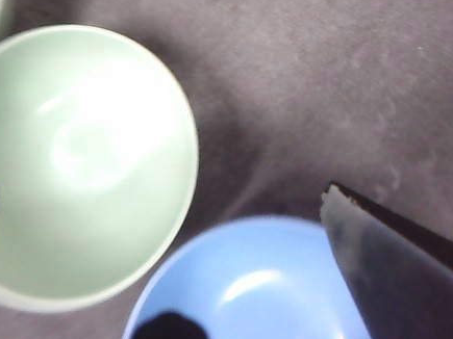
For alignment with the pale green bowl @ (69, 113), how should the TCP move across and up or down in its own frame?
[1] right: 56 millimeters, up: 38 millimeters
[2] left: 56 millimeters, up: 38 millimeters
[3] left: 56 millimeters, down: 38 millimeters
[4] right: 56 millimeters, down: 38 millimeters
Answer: 3
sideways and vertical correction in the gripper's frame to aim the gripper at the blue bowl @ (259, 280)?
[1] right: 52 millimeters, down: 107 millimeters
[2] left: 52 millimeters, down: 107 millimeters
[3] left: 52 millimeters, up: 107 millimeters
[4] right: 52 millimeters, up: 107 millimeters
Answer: 1
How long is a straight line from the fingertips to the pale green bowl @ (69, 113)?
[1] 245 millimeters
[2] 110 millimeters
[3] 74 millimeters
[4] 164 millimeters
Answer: 4
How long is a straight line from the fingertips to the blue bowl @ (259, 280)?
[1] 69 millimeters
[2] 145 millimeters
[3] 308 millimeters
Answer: 2
